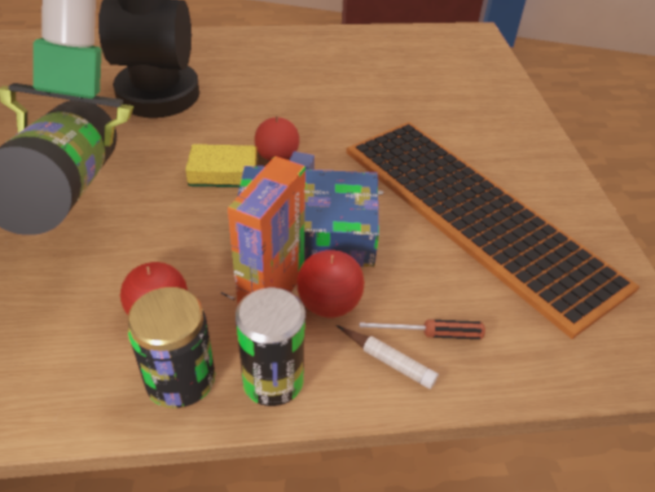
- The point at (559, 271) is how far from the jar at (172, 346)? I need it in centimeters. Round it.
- 49 centimetres
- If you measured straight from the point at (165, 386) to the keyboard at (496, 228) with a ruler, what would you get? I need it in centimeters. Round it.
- 48 centimetres
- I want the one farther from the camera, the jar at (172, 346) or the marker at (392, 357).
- the marker
